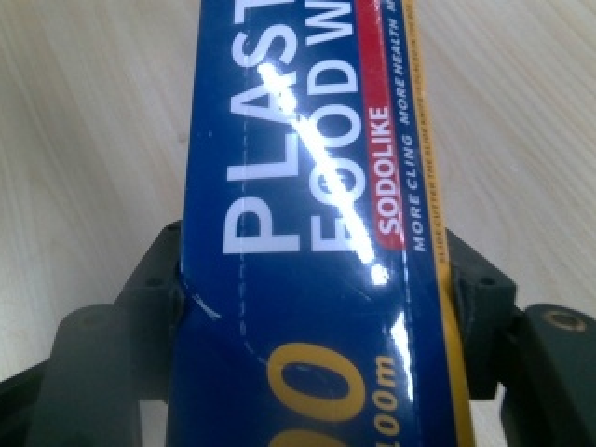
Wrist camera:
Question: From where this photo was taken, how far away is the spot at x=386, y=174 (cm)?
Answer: ~6.6 cm.

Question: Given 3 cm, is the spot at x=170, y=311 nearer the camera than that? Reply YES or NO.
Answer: NO.

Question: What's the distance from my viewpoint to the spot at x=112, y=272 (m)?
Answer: ~0.186 m.

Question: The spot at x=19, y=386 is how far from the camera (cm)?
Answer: ~5.8 cm.

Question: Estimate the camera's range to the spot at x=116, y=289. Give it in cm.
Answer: ~18.4 cm.

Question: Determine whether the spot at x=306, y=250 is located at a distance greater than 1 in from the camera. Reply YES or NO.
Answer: YES.

